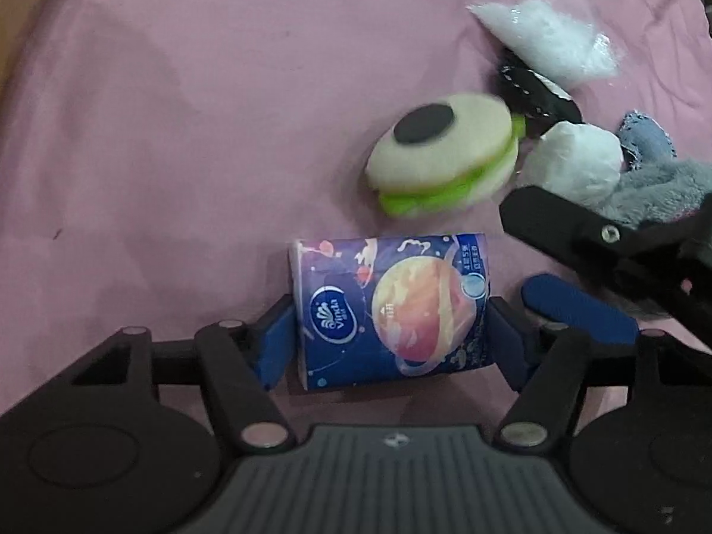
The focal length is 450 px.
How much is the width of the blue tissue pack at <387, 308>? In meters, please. 0.061 m
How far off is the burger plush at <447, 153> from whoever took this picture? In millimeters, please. 153 mm
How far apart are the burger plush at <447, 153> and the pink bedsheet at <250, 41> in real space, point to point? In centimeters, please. 9.1 cm
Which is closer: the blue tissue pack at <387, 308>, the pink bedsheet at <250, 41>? the blue tissue pack
